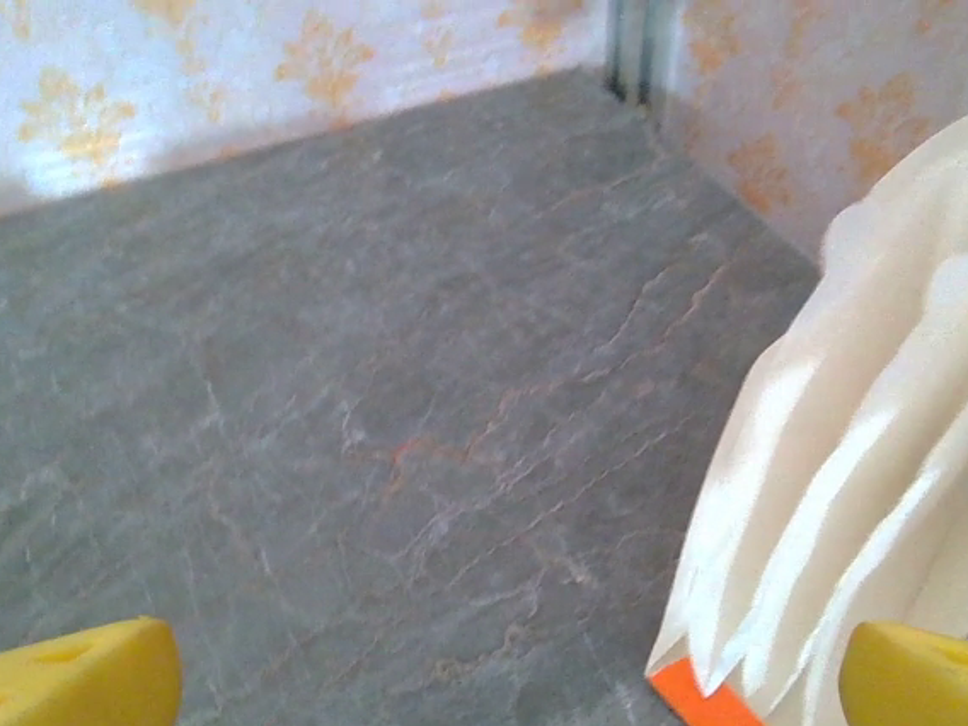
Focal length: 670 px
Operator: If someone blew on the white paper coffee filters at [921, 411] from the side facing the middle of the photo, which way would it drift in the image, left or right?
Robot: Right.
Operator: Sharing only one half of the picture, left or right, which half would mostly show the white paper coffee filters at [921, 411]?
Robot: Right.
